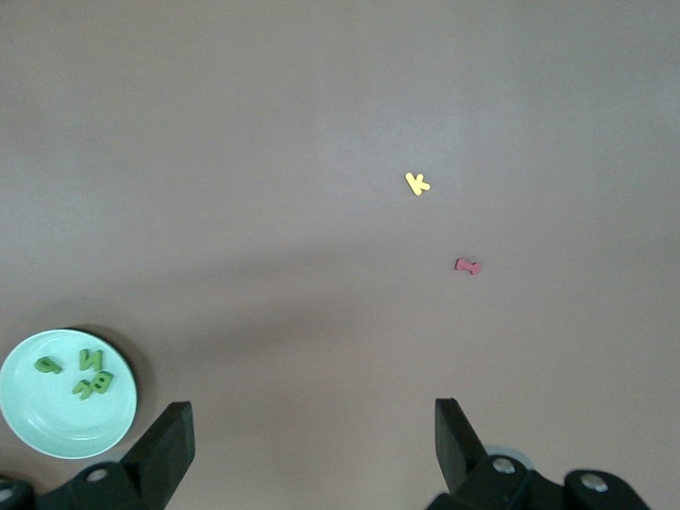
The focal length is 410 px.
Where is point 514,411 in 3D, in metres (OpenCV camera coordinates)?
(0.260, 0.233, 0.614)

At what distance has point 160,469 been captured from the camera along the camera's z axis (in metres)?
0.12

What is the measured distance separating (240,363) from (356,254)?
9.32 inches

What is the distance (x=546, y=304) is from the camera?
1.937 ft

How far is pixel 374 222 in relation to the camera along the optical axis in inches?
22.73

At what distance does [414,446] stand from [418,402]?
7.3 centimetres

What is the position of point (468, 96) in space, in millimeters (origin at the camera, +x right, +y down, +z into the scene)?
(170, -217, 552)

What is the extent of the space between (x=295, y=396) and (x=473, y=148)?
0.44 metres

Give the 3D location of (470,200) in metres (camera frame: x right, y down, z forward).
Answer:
(0.178, -0.079, 0.571)

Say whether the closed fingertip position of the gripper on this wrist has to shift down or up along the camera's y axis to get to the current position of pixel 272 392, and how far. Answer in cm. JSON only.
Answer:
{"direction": "down", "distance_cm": 14.4}

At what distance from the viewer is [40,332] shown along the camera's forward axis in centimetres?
60.5

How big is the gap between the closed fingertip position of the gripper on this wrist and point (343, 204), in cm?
43.1

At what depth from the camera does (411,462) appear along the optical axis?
628mm

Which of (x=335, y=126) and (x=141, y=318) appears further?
(x=141, y=318)

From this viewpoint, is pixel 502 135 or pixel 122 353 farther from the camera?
pixel 122 353

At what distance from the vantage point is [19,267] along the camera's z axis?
592 millimetres

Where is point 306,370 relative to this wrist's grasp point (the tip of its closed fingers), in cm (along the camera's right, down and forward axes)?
(-4.2, 10.8, 44.5)

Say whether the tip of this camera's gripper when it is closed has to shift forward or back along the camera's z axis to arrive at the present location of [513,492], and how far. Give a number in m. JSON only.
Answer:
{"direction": "back", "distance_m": 0.070}

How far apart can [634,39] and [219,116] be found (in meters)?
0.56

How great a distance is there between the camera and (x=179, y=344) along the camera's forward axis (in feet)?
1.99

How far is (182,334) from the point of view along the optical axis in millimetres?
603

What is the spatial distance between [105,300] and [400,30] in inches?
22.06

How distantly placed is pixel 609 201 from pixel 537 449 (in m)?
0.38

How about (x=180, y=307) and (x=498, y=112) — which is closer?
(x=498, y=112)

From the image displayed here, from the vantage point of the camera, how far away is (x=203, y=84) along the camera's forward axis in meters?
0.55
